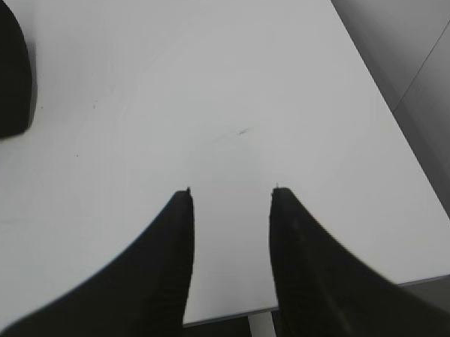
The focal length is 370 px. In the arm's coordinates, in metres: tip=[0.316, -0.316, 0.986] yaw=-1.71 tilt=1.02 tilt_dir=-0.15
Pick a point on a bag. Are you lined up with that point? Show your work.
Bag: pixel (11, 74)
Where the gripper would land if lowered straight down: (227, 323)
Gap right in the picture ≈ -0.211 m
Gap up in the picture ≈ 0.219 m
Picture right, in the arm's axes = (cos(yaw), sin(yaw)) = (cos(-1.71), sin(-1.71)) = (-0.139, -0.990)
Picture up, in the arm's axes = (-sin(yaw), cos(yaw)) = (0.990, -0.139)
Move = gap right × picture right + gap up × picture up = -0.211 × (-0.139, -0.990) + 0.219 × (0.990, -0.139) = (0.246, 0.178) m
Target = tip + move = (0.316, -0.316) + (0.246, 0.178) = (0.562, -0.138) m
Length of the move = √(0.246² + 0.178²) = 0.304 m
Lined up (within 0.02 m)? 0.304 ≥ 0.02, so no
